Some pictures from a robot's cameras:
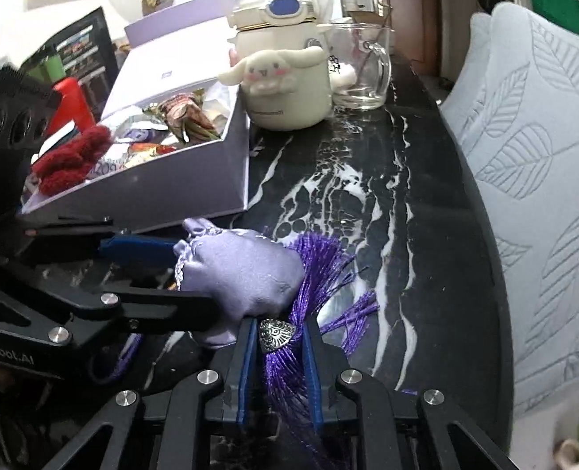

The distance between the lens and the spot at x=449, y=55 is 245.3 cm.
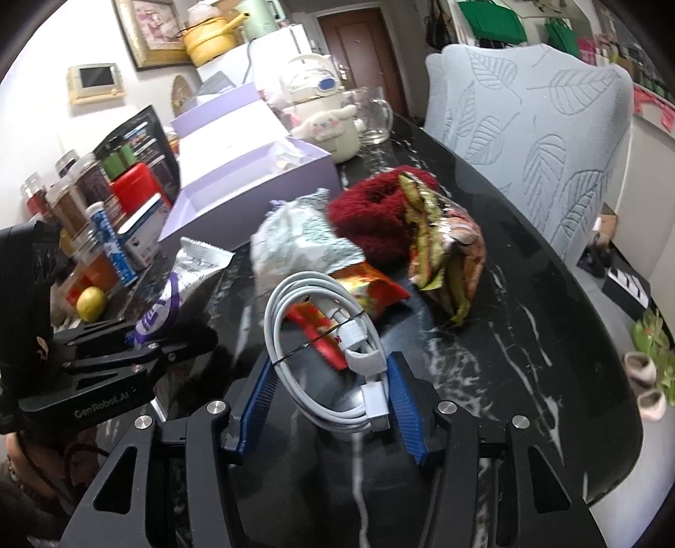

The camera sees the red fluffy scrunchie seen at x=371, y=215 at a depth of 17.8 cm.
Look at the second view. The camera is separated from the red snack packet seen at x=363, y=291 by 15.1 cm.
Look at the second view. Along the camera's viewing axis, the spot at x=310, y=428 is 13.0 cm out.
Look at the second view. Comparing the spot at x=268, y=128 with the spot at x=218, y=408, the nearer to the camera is the spot at x=218, y=408.
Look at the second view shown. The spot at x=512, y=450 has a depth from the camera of 4.9 cm.
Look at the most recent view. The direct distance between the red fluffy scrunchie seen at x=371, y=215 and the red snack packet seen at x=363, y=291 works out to 6.0 cm.
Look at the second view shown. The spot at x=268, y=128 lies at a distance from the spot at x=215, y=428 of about 52.0 cm.
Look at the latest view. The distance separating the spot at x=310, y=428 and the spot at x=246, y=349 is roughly 8.0 cm.
